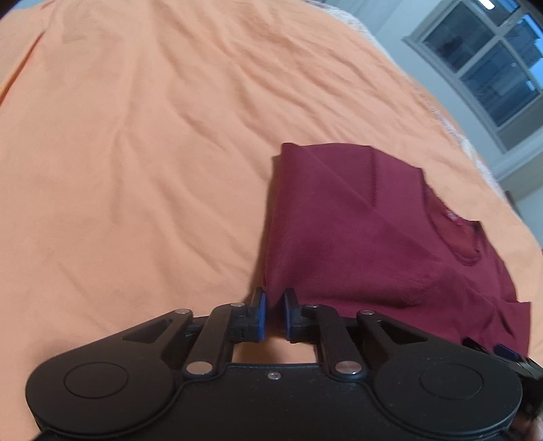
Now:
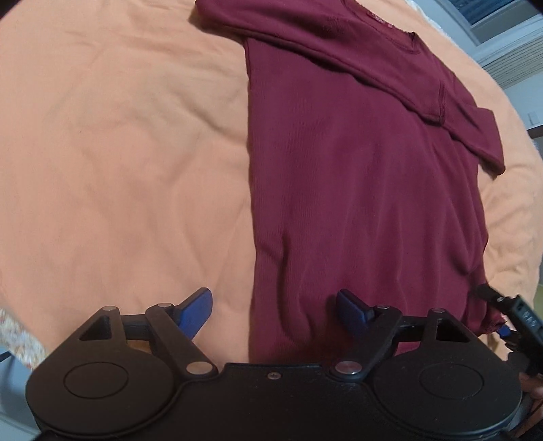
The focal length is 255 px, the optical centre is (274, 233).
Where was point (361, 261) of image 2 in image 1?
out of view
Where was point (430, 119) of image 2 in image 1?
hidden
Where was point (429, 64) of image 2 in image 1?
[486, 269]
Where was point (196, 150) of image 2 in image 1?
out of view
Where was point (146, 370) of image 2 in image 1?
on the gripper
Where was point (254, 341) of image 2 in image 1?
out of view
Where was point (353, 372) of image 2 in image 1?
on the gripper
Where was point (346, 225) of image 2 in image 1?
out of view
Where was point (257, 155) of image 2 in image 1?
out of view
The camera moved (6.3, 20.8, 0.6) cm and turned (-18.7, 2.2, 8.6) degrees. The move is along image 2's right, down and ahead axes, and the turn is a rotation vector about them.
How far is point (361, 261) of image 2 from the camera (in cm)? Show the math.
In image 1: out of view, so can't triangulate
Depth ≈ 17.6 cm
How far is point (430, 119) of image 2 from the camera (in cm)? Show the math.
In image 1: hidden, so can't triangulate
Depth ≈ 26.1 cm
